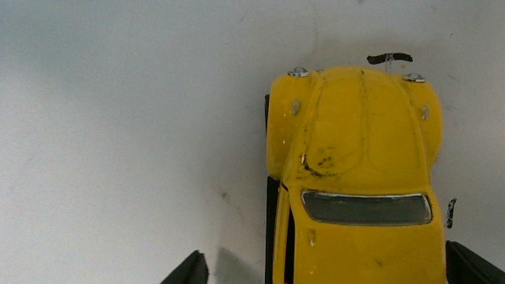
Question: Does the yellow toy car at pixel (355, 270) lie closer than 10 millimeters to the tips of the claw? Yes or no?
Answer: No

